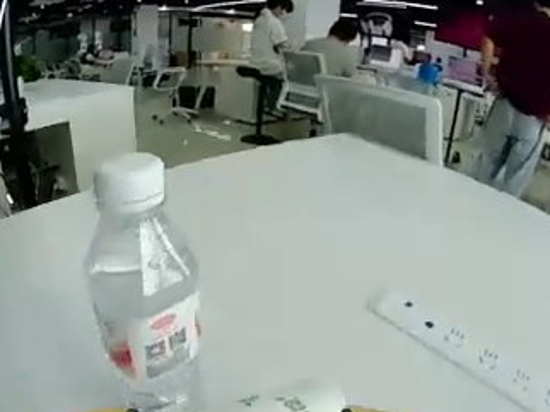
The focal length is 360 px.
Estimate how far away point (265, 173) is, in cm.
65.2
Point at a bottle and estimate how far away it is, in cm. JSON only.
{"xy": [142, 269], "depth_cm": 16.8}
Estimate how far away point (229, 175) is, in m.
0.64
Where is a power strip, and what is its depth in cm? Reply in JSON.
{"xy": [499, 373], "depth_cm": 26.5}
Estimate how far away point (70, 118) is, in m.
1.67
